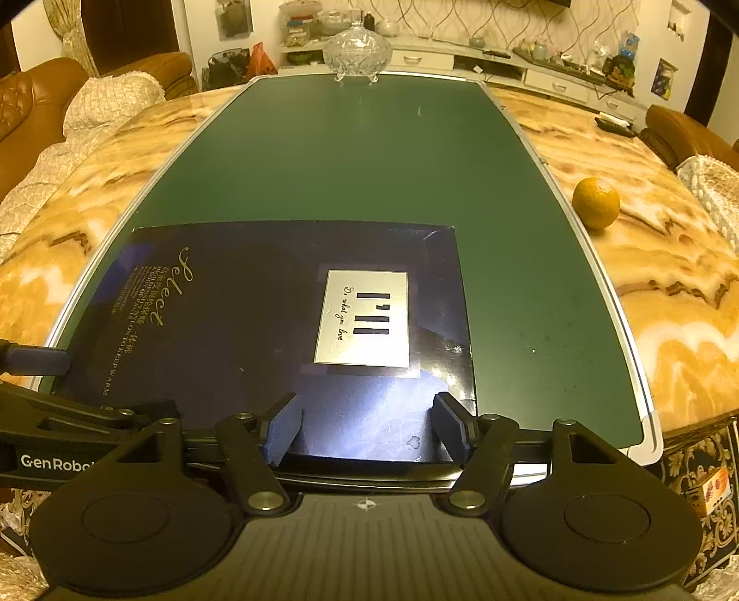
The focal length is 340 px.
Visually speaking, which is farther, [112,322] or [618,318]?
[618,318]

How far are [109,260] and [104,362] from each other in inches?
8.37

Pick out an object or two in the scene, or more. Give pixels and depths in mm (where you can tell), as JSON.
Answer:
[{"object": "orange", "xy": [596, 202], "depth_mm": 324}, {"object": "cut-glass bowl", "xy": [357, 51]}, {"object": "green board", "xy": [351, 157], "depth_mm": 412}, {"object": "marble-patterned table", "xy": [656, 278], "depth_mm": 319}, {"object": "flat dark blue garment box", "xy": [240, 324], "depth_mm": 190}]

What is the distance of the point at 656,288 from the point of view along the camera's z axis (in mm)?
309

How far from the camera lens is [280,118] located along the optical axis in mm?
506

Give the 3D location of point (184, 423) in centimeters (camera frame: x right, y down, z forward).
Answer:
(-9.3, 5.4, 15.4)

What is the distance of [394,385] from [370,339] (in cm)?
3.0

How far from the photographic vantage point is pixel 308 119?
496 mm

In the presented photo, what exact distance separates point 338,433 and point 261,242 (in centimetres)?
14.3

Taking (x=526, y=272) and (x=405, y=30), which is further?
(x=405, y=30)

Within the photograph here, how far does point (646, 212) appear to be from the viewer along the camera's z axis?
407mm

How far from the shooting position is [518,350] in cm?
25.0

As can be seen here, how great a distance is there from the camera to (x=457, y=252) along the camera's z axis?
0.23m

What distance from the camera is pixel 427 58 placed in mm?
1535

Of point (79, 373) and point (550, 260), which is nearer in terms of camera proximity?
point (79, 373)

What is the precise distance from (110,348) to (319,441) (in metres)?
0.15

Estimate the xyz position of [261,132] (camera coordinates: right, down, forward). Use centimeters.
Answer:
(-16.8, -29.5, 47.4)

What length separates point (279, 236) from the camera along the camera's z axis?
9.17 inches
